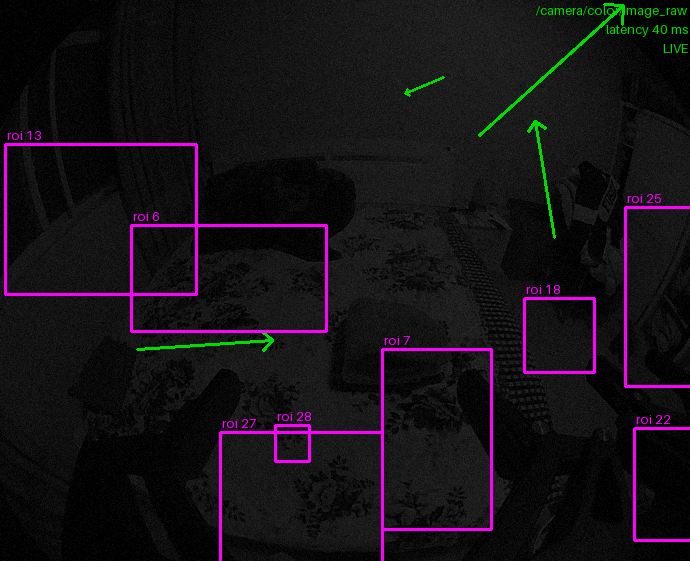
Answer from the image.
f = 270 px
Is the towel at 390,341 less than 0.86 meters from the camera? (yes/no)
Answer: Yes
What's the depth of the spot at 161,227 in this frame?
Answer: Around 1.30 meters
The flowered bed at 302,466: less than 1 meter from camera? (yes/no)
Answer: Yes
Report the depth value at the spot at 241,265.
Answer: Around 1.20 meters
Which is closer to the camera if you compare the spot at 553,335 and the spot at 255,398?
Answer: The spot at 255,398
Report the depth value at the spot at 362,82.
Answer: Around 1.36 meters
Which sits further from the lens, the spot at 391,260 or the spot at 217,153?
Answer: The spot at 217,153
